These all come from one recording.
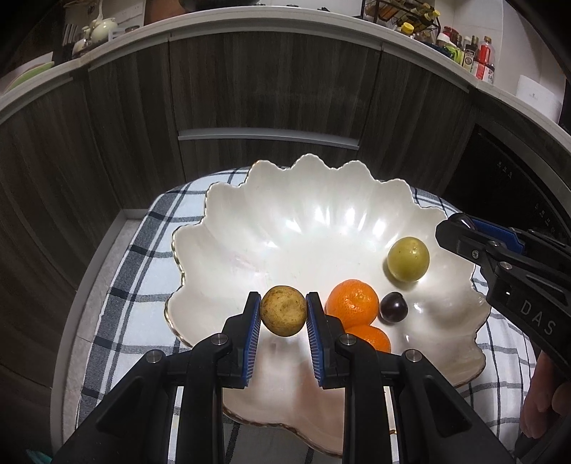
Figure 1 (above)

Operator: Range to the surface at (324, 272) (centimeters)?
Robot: 21.9 centimeters
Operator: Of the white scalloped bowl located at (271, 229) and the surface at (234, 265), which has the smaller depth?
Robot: the surface at (234, 265)
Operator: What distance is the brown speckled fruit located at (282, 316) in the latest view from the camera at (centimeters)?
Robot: 10.2 centimeters
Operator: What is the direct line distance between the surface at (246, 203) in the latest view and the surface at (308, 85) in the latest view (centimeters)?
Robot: 48.7 centimeters
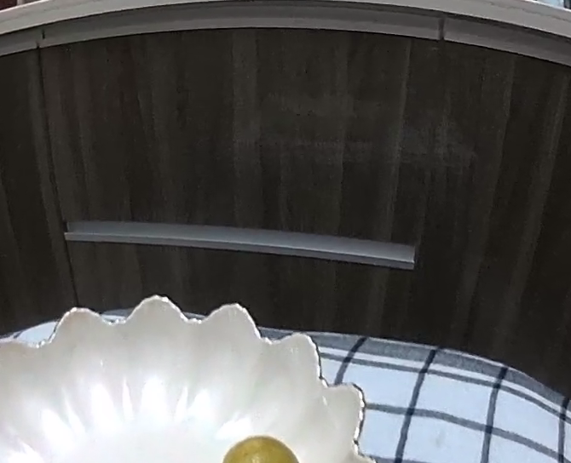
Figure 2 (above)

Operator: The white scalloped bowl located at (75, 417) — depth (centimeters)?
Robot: 34.2 centimeters
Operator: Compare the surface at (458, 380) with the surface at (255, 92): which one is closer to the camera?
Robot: the surface at (458, 380)
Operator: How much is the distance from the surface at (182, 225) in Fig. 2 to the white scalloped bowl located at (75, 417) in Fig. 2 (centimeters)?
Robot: 50.0 centimeters
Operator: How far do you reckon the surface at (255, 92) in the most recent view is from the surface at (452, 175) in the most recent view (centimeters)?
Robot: 29.2 centimeters
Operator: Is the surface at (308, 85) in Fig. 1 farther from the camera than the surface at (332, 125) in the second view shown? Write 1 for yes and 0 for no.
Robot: 0
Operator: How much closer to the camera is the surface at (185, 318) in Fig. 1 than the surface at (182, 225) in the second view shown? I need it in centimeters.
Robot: 70.2 centimeters
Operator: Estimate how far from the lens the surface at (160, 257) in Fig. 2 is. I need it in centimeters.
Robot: 84.7 centimeters
